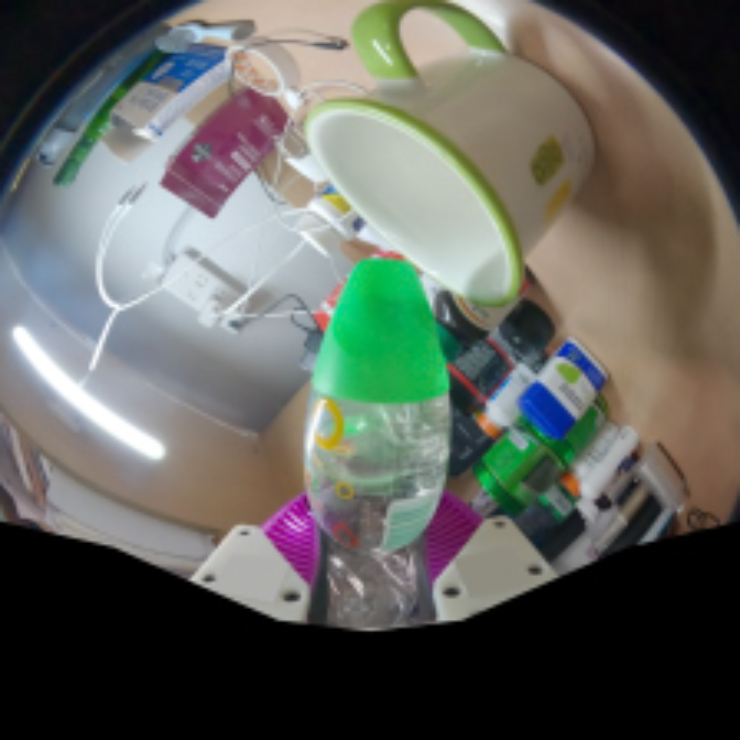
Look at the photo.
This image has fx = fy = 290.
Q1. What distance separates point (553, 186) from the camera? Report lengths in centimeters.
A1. 6.2cm.

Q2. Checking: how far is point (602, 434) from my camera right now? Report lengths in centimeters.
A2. 26.0cm.

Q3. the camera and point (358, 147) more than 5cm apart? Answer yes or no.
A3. Yes.

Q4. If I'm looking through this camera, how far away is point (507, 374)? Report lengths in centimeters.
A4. 35.8cm.

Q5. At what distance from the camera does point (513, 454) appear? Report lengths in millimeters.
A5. 286mm.

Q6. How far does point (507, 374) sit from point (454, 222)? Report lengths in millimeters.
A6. 284mm.

